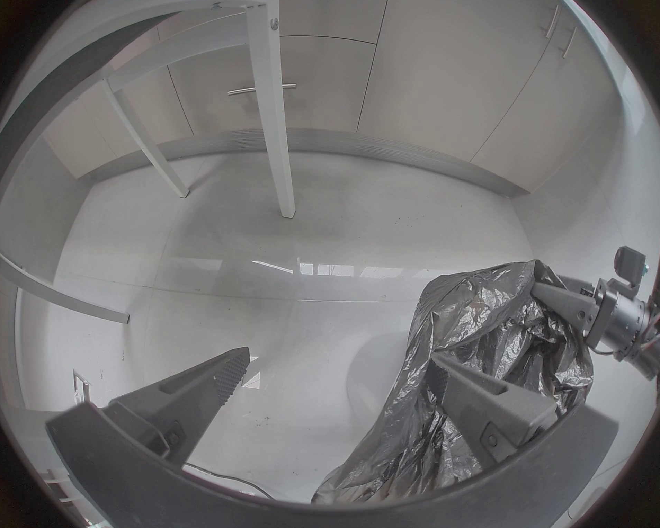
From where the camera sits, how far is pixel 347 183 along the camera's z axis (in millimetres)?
478

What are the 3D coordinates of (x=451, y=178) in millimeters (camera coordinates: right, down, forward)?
(464, -328, 563)

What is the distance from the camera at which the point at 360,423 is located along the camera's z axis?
0.866 ft

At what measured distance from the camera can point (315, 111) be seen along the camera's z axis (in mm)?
348

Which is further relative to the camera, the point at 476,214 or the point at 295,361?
the point at 476,214

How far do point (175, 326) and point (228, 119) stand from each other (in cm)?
50.5

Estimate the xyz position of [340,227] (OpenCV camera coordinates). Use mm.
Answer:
(24, -86, 419)

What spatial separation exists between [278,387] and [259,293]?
0.600 feet

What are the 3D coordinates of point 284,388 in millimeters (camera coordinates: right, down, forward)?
(-83, 225, 277)

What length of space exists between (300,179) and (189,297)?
0.401m

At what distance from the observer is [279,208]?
0.422m

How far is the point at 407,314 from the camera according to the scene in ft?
1.175

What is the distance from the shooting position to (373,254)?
1.317 ft

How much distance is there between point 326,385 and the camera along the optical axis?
0.942 ft

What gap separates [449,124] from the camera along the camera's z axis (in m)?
0.339

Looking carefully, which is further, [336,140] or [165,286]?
[336,140]

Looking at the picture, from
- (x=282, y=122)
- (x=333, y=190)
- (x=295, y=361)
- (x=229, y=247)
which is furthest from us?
(x=333, y=190)

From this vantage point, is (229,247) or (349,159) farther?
(349,159)

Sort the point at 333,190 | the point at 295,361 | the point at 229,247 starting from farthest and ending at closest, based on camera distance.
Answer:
the point at 333,190
the point at 229,247
the point at 295,361

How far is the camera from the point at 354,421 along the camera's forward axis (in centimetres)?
26.5

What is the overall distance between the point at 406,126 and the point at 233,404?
2.393 ft

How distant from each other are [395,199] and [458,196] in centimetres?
28.1

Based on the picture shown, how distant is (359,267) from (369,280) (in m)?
0.037
